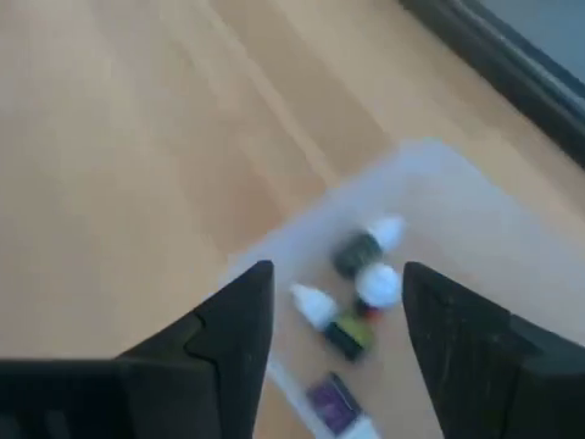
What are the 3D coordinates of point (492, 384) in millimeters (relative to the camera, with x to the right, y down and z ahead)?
(33, 27, 63)

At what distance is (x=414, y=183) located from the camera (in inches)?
9.94

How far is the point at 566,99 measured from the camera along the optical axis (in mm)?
261

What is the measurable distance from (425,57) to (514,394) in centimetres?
30.2

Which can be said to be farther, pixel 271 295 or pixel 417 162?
pixel 417 162

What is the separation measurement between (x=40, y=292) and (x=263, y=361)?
187mm

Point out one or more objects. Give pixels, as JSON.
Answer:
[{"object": "clear tub", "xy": [489, 232]}]

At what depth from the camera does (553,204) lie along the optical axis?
9.64 inches

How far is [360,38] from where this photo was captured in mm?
316

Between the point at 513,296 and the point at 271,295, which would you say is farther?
the point at 513,296

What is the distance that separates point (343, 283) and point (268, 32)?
0.718 ft

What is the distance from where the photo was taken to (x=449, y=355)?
0.254ft

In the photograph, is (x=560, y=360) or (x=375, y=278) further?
(x=375, y=278)

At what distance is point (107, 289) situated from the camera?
0.22m

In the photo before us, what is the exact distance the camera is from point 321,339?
0.21 m

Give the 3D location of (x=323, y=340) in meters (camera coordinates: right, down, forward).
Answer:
(0.017, 0.064, 0.207)

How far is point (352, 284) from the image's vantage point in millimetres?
221

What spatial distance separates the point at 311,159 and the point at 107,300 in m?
0.15
